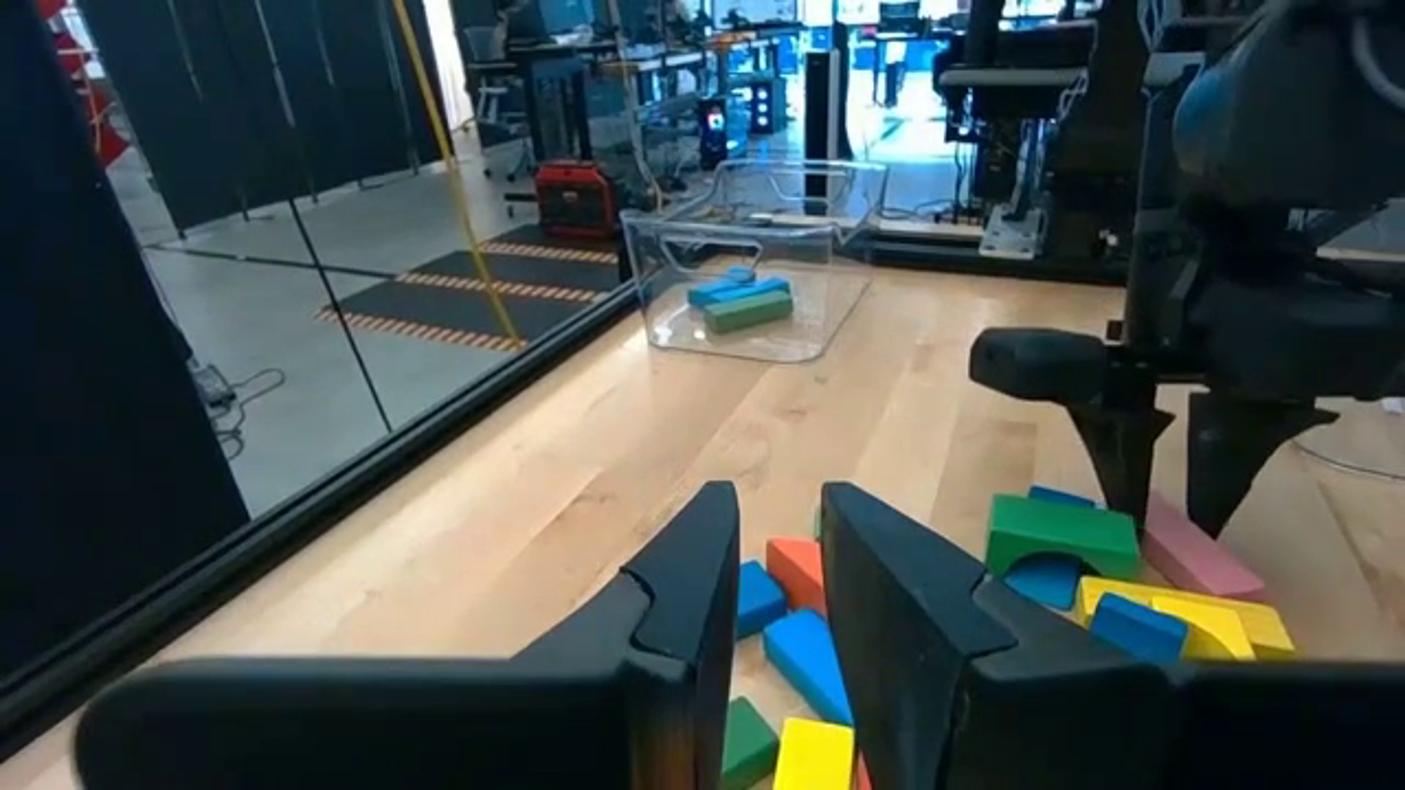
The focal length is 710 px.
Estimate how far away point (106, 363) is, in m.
1.16
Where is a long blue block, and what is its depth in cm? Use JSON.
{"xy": [758, 591], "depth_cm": 30.9}
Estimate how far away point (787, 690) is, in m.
0.28
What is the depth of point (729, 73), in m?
4.21
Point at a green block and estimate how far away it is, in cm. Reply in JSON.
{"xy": [1037, 527], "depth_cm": 31.3}
